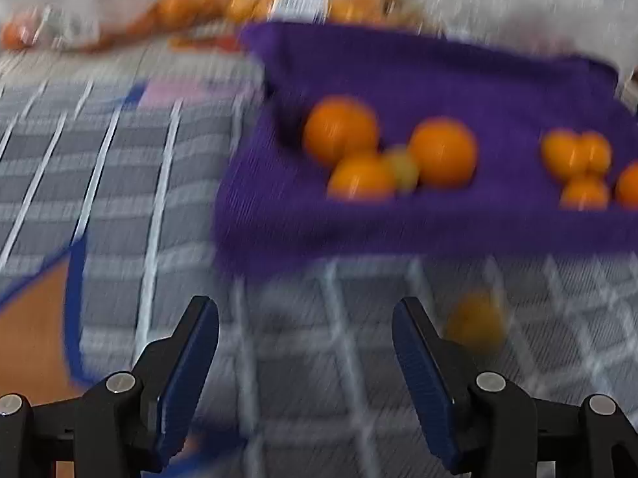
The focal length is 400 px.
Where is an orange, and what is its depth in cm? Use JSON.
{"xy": [339, 129], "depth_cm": 20.5}
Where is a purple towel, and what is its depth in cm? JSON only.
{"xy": [278, 219], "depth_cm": 15.5}
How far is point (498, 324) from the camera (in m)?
0.146
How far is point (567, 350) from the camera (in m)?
0.156
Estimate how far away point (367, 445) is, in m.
0.122
